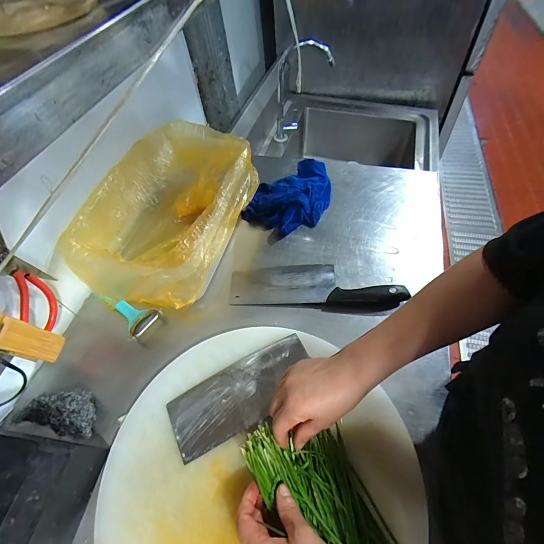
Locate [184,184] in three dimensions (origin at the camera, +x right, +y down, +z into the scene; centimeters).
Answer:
(-19.7, -19.9, 68.8)

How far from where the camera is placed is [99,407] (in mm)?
441

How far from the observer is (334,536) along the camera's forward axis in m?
0.299

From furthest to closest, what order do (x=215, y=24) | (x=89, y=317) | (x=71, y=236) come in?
(x=215, y=24)
(x=89, y=317)
(x=71, y=236)

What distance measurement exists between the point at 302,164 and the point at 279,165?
9.8 cm

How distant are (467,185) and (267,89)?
1964mm

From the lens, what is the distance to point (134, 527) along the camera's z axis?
0.334 m

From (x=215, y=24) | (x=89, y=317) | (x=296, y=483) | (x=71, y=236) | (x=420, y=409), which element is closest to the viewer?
(x=296, y=483)

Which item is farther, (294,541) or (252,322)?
(252,322)

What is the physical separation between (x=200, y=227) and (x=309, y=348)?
24.0 centimetres

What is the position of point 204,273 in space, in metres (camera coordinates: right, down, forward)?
(-0.107, 0.002, 0.483)

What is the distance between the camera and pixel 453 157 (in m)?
2.405

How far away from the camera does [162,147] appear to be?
593 millimetres

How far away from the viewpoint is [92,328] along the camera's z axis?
0.575 meters

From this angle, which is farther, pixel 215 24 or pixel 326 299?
pixel 215 24

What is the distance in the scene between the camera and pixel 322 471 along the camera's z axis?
0.330 metres

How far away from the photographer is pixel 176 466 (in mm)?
366

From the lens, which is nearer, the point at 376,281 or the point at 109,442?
the point at 109,442

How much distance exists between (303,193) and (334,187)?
10.4 centimetres

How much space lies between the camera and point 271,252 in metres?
0.571

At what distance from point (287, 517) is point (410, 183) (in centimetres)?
64.6

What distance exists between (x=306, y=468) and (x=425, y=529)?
0.140m

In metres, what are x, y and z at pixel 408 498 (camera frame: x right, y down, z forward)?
(0.153, 0.254, 0.341)
